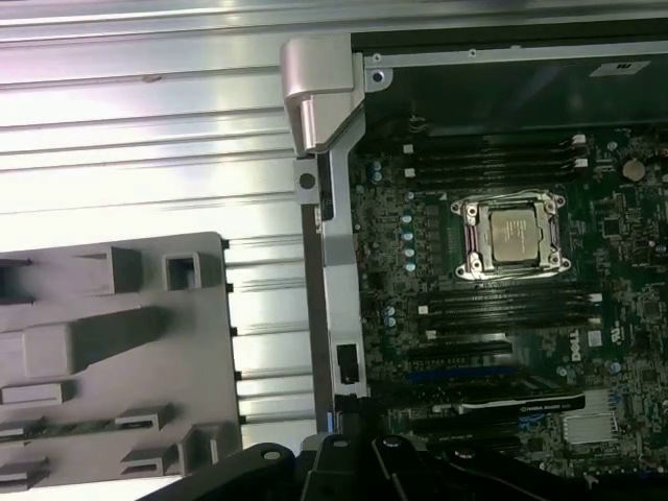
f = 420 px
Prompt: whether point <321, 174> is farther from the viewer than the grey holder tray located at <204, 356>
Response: no

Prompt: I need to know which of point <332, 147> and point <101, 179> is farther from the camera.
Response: point <101, 179>

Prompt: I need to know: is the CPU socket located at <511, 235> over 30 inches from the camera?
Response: no

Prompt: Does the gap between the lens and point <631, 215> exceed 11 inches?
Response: yes

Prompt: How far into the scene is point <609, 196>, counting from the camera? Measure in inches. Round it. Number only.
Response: 14

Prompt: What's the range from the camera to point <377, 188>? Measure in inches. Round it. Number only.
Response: 14

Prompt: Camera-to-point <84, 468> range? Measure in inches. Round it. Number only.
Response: 14

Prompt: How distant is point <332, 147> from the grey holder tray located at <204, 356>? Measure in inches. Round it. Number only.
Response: 9

